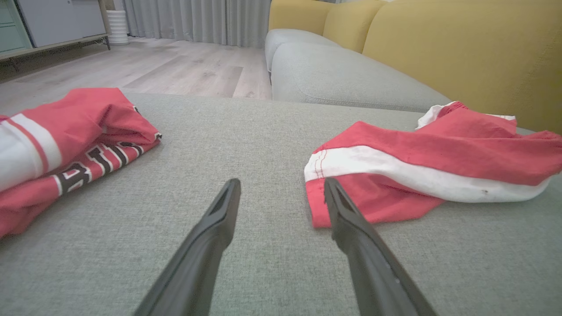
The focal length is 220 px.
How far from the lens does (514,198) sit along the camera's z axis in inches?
7.94

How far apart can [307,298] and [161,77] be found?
1.928m

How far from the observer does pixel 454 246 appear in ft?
0.557

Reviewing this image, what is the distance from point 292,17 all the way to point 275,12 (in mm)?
201

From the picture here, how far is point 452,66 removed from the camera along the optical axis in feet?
2.476

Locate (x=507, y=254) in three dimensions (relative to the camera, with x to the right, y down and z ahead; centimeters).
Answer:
(18.7, 7.2, 16.9)

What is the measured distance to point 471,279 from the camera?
15.1cm

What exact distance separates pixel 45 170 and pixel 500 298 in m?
0.347

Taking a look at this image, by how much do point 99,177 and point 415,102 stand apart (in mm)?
733

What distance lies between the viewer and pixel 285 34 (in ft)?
5.928

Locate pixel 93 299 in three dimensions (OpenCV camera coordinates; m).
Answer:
(-0.110, 0.076, 0.119)

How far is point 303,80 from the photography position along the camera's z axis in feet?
2.238

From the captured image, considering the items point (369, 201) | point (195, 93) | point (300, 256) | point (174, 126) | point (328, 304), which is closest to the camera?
point (328, 304)

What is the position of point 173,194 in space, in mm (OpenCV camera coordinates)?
(-92, 22, 181)

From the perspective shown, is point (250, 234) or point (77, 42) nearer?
point (250, 234)

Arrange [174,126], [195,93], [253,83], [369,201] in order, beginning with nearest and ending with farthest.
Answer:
[369,201] < [174,126] < [195,93] < [253,83]

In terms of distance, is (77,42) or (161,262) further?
(77,42)

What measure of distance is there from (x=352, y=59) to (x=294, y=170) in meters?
0.966

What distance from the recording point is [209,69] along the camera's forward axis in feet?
6.400

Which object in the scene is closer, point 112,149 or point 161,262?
point 161,262

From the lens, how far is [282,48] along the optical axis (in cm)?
127.1

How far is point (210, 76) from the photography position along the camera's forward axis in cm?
177.4

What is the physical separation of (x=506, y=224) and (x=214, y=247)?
263 millimetres
